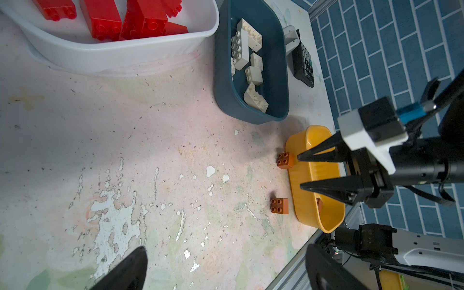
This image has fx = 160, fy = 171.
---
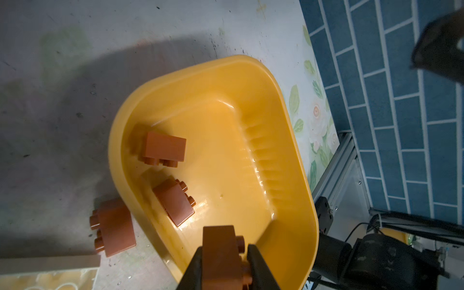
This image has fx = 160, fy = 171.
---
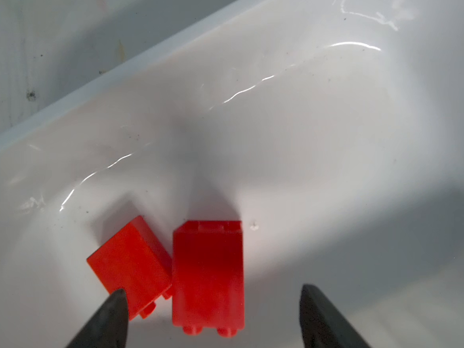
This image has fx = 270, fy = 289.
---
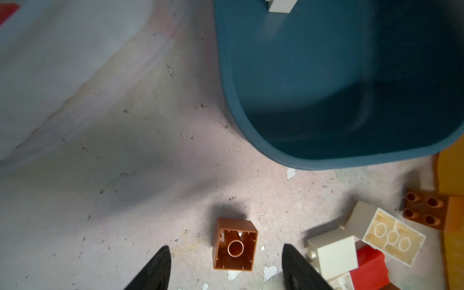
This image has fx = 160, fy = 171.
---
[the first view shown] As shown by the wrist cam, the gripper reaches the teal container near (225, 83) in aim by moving up.
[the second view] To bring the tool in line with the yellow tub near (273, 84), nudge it right.
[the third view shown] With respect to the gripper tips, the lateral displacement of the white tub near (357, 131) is 8cm right.
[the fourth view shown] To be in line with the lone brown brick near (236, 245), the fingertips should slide 1cm right.
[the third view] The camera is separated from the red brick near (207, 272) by 12cm.
